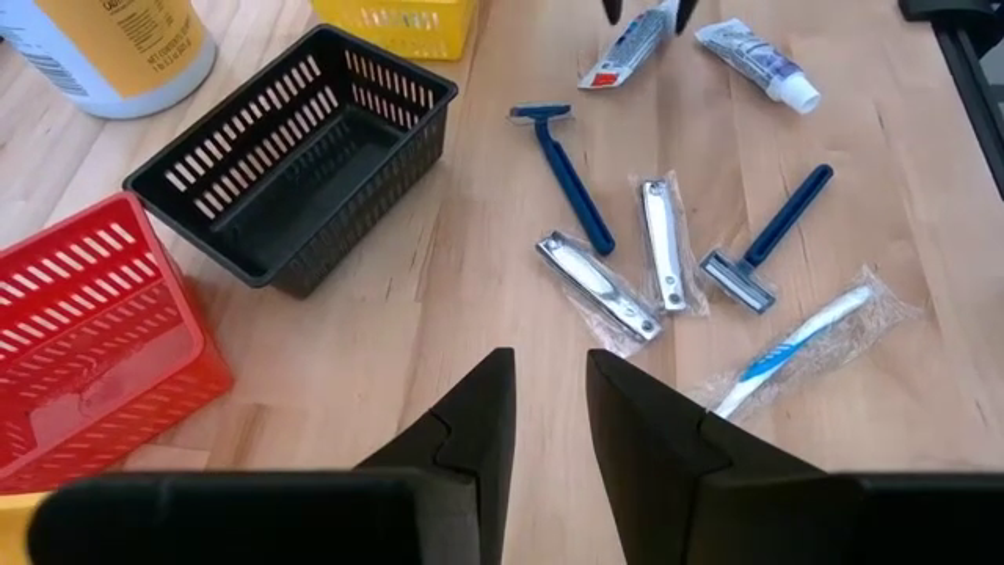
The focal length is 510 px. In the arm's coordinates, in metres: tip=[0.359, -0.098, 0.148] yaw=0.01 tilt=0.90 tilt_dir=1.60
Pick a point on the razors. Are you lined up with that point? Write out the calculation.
Razors: at (568, 176)
Where the gripper would land if lowered straight down: (536, 495)
Gap right in the picture: about 0.024 m
Gap up in the picture: about 0.179 m
Picture right, in the arm's axes = (cos(yaw), sin(yaw)) = (cos(0.01), sin(0.01)) = (1.000, 0.010)
Picture up, in the arm's axes = (-sin(yaw), cos(yaw)) = (-0.010, 1.000)
Move = gap right * picture right + gap up * picture up = 0.024 * (1.000, 0.010) + 0.179 * (-0.010, 1.000) = (0.022, 0.179) m
Target = tip + move = (0.359, -0.098) + (0.022, 0.179) = (0.381, 0.081) m
Distance to move = sqrt(0.022^2 + 0.179^2) = 0.180 m
Lined up (within 0.02 m)? 0.180 >= 0.02, so no
